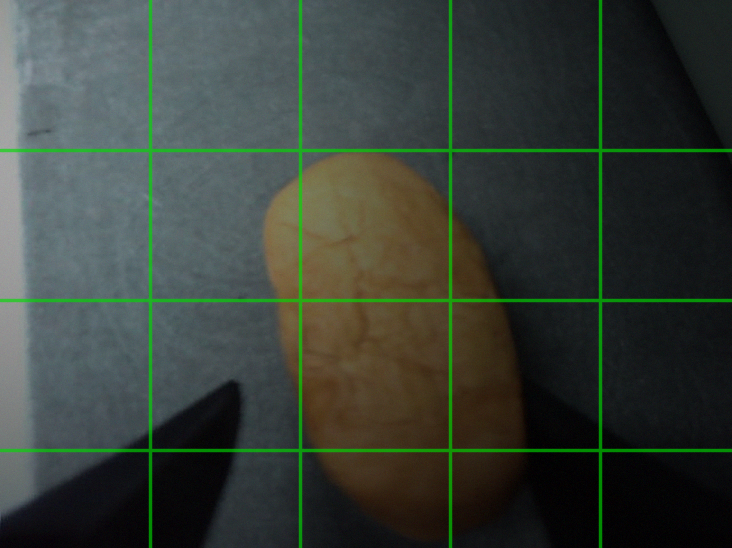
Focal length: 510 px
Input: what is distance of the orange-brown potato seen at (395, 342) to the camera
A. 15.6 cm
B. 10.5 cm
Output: B
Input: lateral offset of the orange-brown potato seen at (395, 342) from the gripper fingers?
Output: Right: 0.3 cm
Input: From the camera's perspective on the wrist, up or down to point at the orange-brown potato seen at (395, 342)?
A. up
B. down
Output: A
